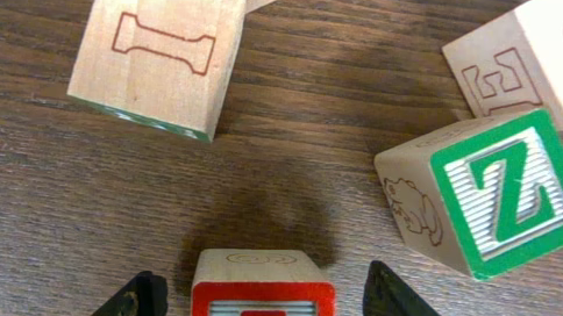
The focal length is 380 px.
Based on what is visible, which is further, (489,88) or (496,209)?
(489,88)

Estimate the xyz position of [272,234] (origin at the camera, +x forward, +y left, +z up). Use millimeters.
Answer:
(110, 3, -22)

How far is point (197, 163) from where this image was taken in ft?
0.353

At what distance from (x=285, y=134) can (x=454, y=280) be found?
0.068 metres

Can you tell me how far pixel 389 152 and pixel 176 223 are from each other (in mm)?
63

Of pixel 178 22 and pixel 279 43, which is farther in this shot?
pixel 279 43

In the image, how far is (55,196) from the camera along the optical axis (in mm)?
102

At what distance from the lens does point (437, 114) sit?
11.8cm

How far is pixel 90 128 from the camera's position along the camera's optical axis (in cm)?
10.4

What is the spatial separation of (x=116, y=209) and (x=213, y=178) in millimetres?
29

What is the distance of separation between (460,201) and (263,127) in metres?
0.054

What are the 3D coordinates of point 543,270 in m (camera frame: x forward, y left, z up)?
(0.122, -0.081, -0.035)

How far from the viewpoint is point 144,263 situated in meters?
0.105

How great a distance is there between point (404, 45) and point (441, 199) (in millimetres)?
54

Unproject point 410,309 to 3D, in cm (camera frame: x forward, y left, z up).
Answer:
(7.5, -2.5, -3.0)

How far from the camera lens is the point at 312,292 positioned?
79mm

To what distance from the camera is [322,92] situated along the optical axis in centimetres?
11.4

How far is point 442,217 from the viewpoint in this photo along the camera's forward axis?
0.285ft

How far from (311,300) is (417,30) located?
87 mm

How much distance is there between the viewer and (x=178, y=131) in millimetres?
95
